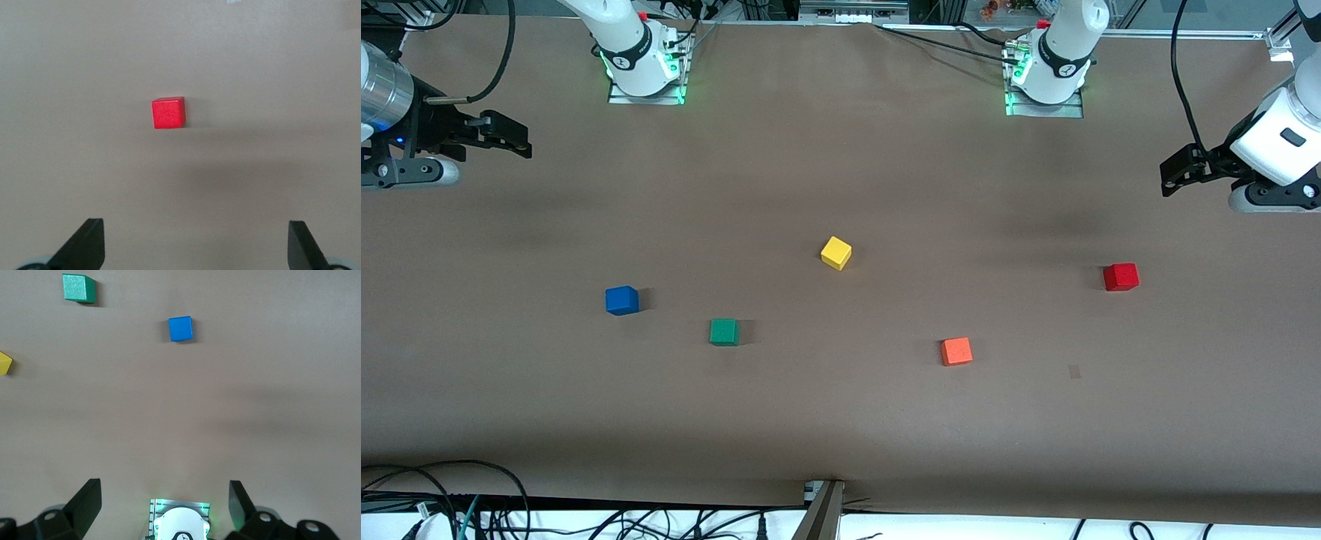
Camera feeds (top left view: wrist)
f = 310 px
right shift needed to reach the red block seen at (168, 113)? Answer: no
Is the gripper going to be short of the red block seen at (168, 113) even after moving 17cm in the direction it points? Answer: yes
